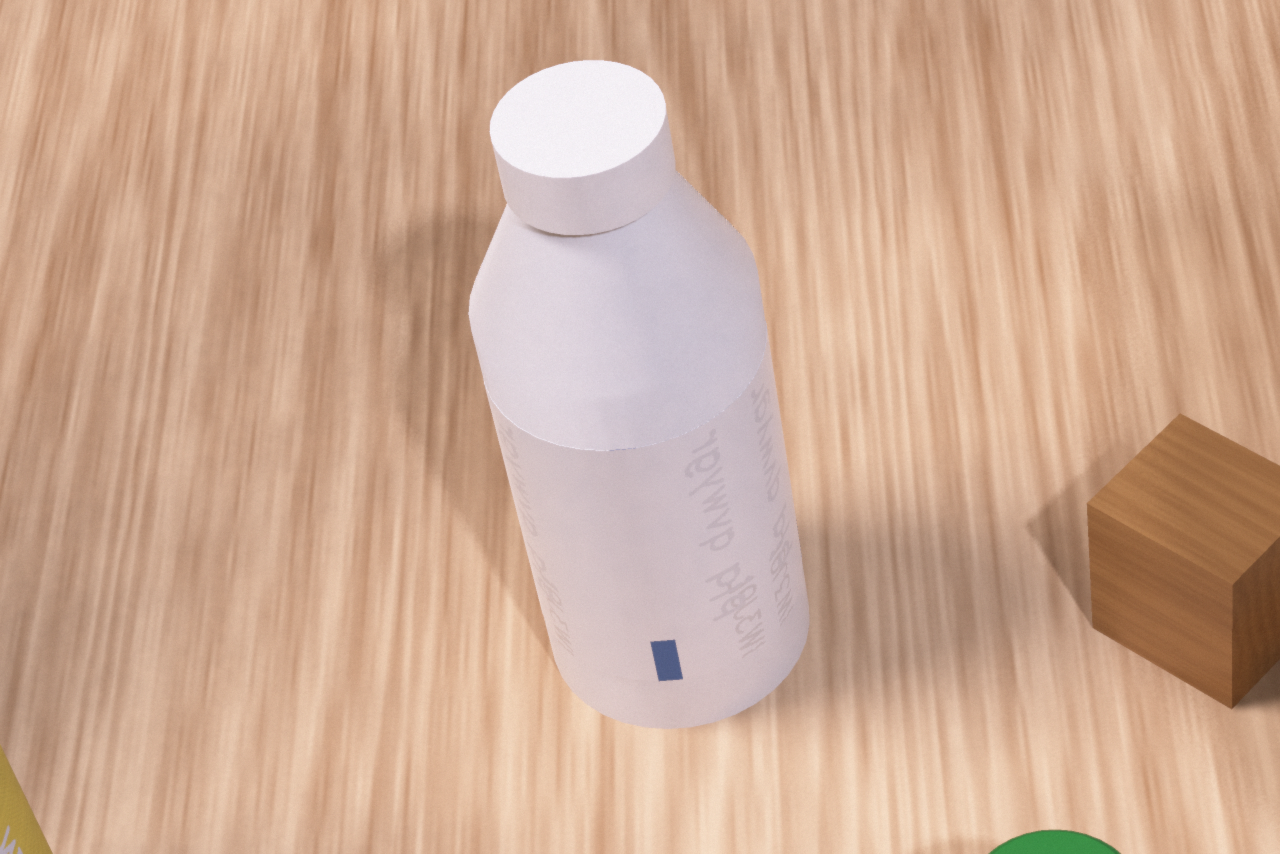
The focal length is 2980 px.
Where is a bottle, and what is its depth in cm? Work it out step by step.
Location: (636, 408)
Edge pixels: (495, 427), (771, 360)
Size in the image = √((771 - 495)² + (427 - 360)²) = 284 px
Real size ≈ 5.1 cm
Depth = focal length · real size / size in the image = 2980 · 5.1 / 284 = 53.5 cm
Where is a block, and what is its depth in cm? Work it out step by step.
Location: (1191, 559)
Edge pixels: (1183, 415), (1183, 680)
Size in the image = 680 - 415 = 265 px
Real size ≈ 5.1 cm
Depth = focal length · real size / size in the image = 2980 · 5.1 / 265 = 57.4 cm
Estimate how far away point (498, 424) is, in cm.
53.9
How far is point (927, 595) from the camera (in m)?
0.594
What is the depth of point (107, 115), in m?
0.736
